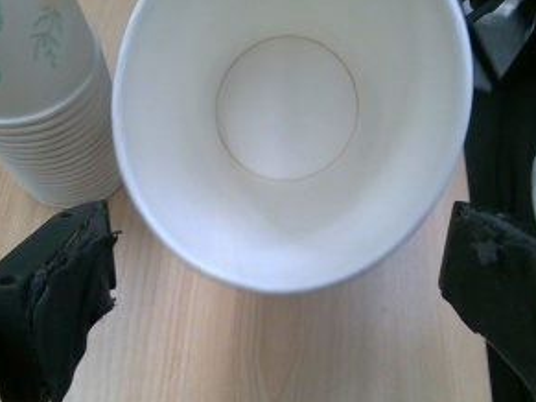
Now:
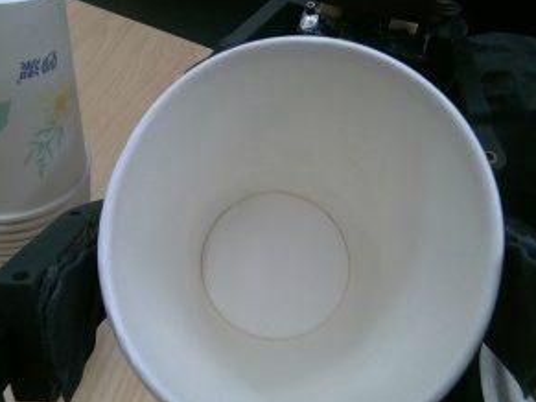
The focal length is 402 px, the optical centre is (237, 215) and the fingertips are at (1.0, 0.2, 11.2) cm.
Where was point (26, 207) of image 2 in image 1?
[54, 101]
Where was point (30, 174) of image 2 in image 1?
[44, 68]
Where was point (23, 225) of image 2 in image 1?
[56, 120]
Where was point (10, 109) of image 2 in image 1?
out of view
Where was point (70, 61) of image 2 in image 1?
out of view
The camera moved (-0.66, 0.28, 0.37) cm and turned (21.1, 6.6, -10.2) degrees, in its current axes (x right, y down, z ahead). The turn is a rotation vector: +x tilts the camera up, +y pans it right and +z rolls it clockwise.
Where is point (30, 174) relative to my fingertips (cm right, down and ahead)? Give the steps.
In image 1: (44, 68)
Lens distortion: small
With the camera's turn undone = (44, 68) rotated by (-21.1, -6.6, 10.2) degrees = (18, 183)
Disparity in x = 18 − 30 = -12 px
Pixels from centre = 18 − 237 = -219 px
Depth = (focal length × move right − pixels from centre × move ahead) ÷ disparity = (402 × (-0.66) − (-219) × 0.37) ÷ (-12) = (-265.32 − (-81.03)) ÷ (-12) = -184.29 ÷ (-12) = 15.4 cm
Right of the camera = (x − centre x) × depth ÷ focal length = (30 − 237) × 15.4 ÷ 402 = -7.9 cm
Down from the camera = (y − centre y) × depth ÷ focal length = (174 − 215) × 15.4 ÷ 402 = -1.6 cm
Offset = (right, down, depth) − fingertips = (-7.9, -1.6, 15.4) − (1.0, 0.2, 11.2) = (-8.9, -1.8, 4.2) cm
Between the fingers? no
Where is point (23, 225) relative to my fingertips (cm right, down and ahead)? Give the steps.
In image 1: (56, 120)
Lens distortion: small, but the shift is too small to rely on once the turn is undone
Estimated depth ≈ 16.3 cm
Right of the camera = (x − centre x) × depth ÷ focal length = (23 − 237) × 16.3 ÷ 402 = -8.7 cm
Down from the camera = (y − centre y) × depth ÷ focal length = (225 − 215) × 16.3 ÷ 402 = 0.4 cm
Offset = (right, down, depth) − fingertips = (-8.7, 0.4, 16.3) − (1.0, 0.2, 11.2) = (-9.7, 0.2, 5.1) cm
Between the fingers? no
